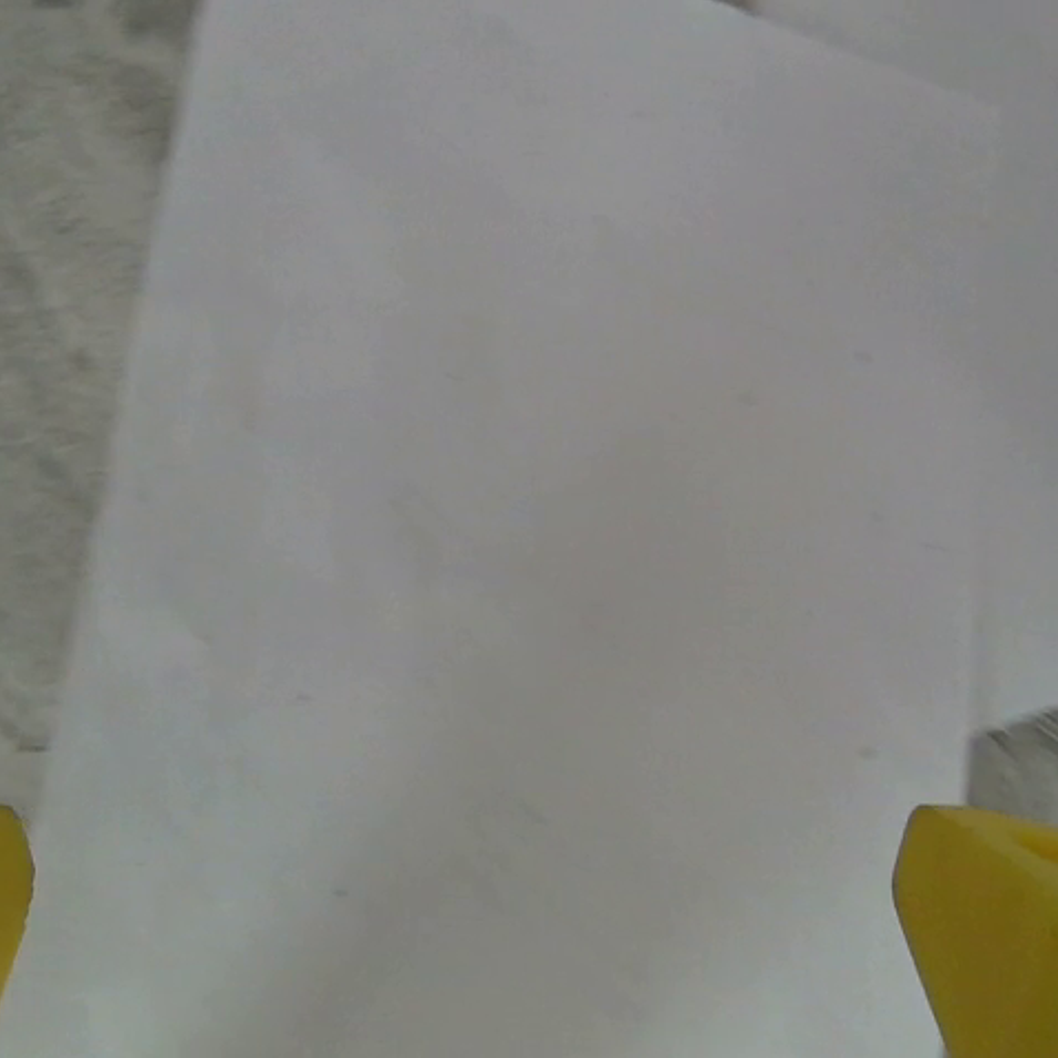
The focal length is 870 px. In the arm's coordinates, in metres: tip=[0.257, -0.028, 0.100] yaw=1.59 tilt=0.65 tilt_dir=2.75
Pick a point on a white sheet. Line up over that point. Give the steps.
White sheet: pixel (519, 702)
Spot straight below the gripper: (335, 761)
Offset right in the picture: about 0.039 m
Offset up in the picture: about 0.011 m
Picture right, in the arm's axes = (cos(yaw), sin(yaw)) = (cos(1.59), sin(1.59)) = (-0.019, 1.000)
Picture up, in the arm's axes = (-sin(yaw), cos(yaw)) = (-1.000, -0.019)
Move = offset right * picture right + offset up * picture up = 0.039 * (-0.019, 1.000) + 0.011 * (-1.000, -0.019) = (-0.012, 0.039) m
Goal = tip + move = (0.257, -0.028) + (-0.012, 0.039) = (0.245, 0.011) m
Distance to move = sqrt((-0.012)^2 + 0.039^2) = 0.041 m
Lined up already (within 0.02 m)? 0.041 >= 0.02, so no
